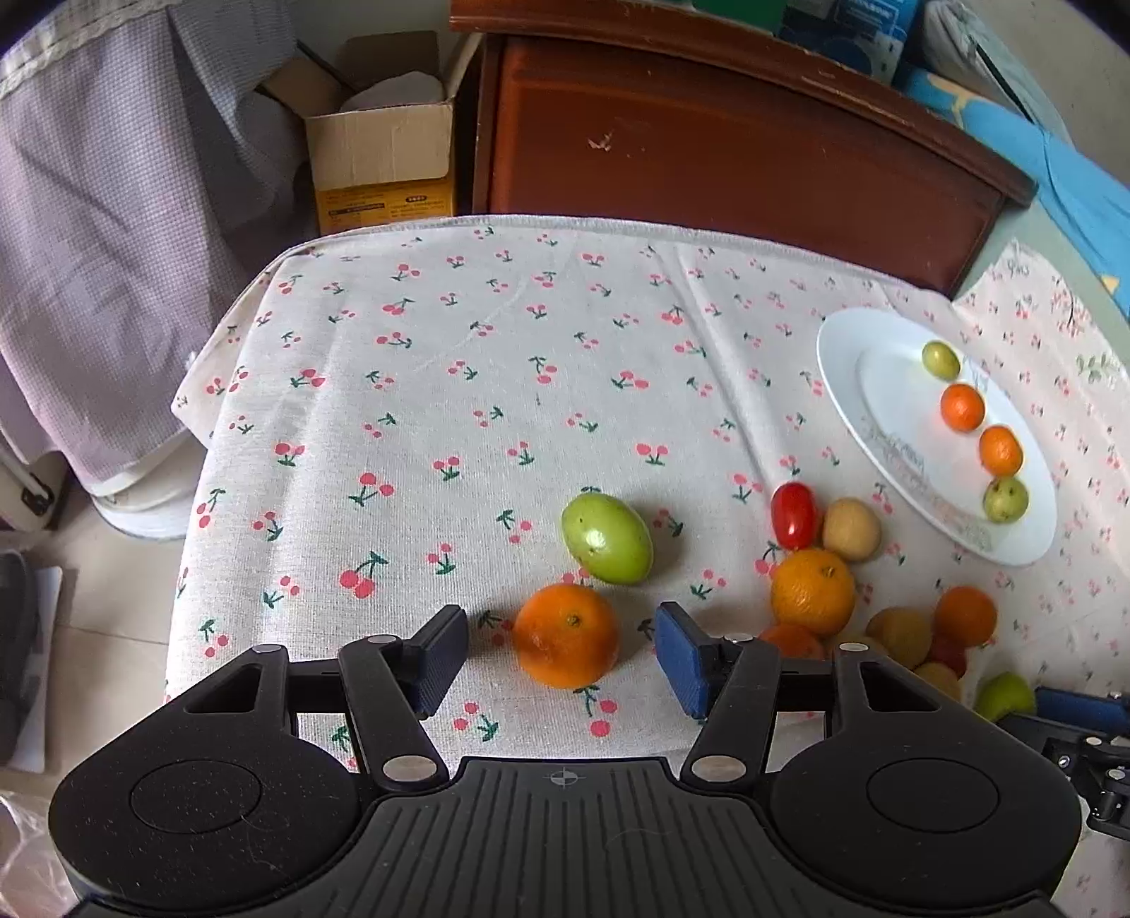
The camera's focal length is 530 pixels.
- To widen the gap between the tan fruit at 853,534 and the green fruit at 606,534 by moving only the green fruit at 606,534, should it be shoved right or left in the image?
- Left.
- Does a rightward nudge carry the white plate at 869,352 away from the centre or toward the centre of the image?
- Away from the centre.
